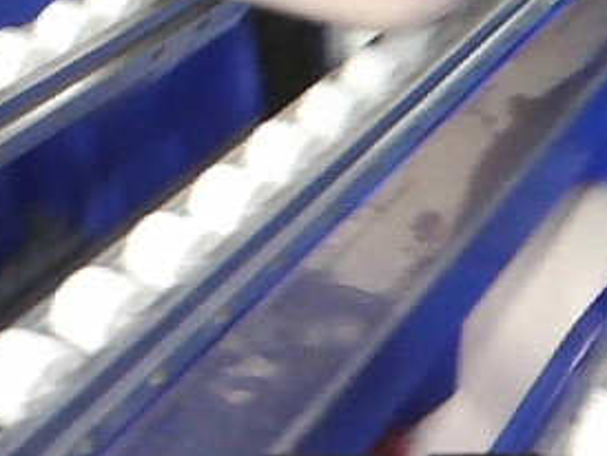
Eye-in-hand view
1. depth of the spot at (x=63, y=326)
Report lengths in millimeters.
Around 369 millimetres
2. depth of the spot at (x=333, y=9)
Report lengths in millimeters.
Around 487 millimetres
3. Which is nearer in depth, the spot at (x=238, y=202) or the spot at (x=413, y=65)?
The spot at (x=238, y=202)
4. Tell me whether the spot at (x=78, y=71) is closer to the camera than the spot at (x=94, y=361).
No
